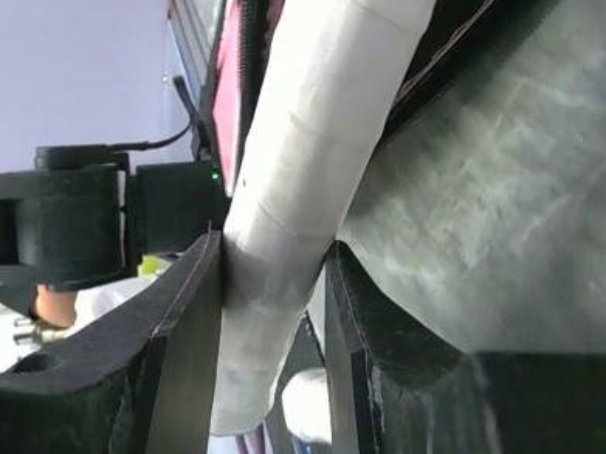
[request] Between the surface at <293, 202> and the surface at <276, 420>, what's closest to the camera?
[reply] The surface at <293, 202>.
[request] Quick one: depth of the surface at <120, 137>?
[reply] 73.0 cm.
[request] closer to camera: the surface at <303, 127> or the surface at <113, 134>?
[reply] The surface at <303, 127>.
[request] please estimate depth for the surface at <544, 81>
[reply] 14.3 cm.
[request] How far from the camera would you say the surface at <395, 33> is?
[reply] 10.3 cm.
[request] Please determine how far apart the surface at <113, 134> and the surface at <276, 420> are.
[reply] 46.5 cm.
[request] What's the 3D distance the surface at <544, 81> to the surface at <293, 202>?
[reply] 6.9 cm.
